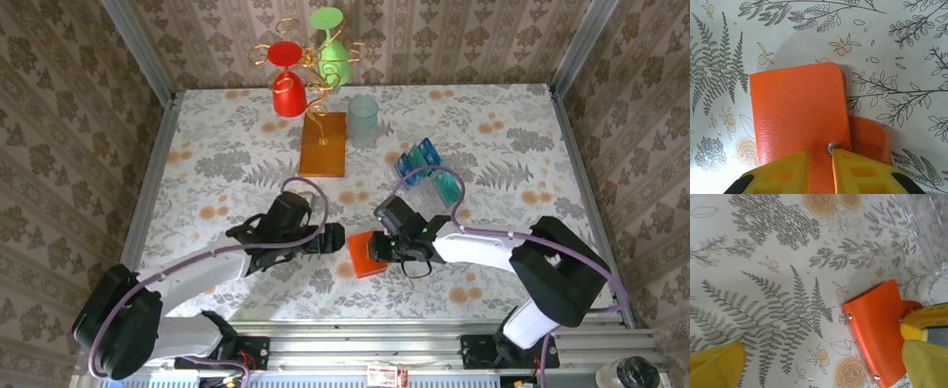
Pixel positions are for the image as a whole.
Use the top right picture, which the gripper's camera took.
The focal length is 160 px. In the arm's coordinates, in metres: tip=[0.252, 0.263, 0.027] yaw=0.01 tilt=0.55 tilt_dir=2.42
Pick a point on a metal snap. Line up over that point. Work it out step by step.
Metal snap: pixel (830, 148)
Going straight down, the gripper lands at: (823, 156)
Gap right in the image ≈ 0.004 m
Gap up in the image ≈ 0.005 m
Image right, in the arm's axes = (cos(yaw), sin(yaw)) = (cos(0.01), sin(0.01)) = (1.000, 0.010)
Image up, in the arm's axes = (-sin(yaw), cos(yaw)) = (-0.010, 1.000)
Move = gap right × image right + gap up × image up = 0.004 × (1.000, 0.010) + 0.005 × (-0.010, 1.000) = (0.004, 0.005) m
New position = tip + move = (0.252, 0.263) + (0.004, 0.005) = (0.256, 0.268) m
Length of the move = √(0.004² + 0.005²) = 0.006 m
Already lined up (within 0.02 m)? 0.006 < 0.02, so yes
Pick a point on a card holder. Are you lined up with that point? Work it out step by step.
Card holder: pixel (799, 109)
Going straight down, the gripper lands at: (823, 156)
Gap right in the image ≈ -0.015 m
Gap up in the image ≈ 0.027 m
Image right, in the arm's axes = (cos(yaw), sin(yaw)) = (cos(0.01), sin(0.01)) = (1.000, 0.010)
Image up, in the arm's axes = (-sin(yaw), cos(yaw)) = (-0.010, 1.000)
Move = gap right × image right + gap up × image up = -0.015 × (1.000, 0.010) + 0.027 × (-0.010, 1.000) = (-0.015, 0.027) m
New position = tip + move = (0.252, 0.263) + (-0.015, 0.027) = (0.237, 0.290) m
Length of the move = √((-0.015)² + 0.027²) = 0.031 m
Lined up (within 0.02 m)? 0.031 ≥ 0.02, so no
